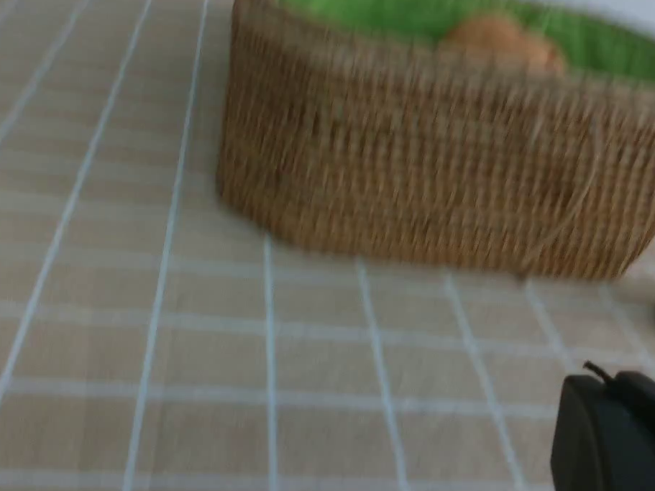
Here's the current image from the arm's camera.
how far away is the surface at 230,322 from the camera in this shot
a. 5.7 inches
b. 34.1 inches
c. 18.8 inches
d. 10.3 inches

d

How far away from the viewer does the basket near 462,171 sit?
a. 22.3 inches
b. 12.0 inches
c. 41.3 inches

b

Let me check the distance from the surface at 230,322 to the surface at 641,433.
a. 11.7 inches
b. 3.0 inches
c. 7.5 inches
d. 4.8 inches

c

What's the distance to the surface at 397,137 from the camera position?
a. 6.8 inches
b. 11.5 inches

b

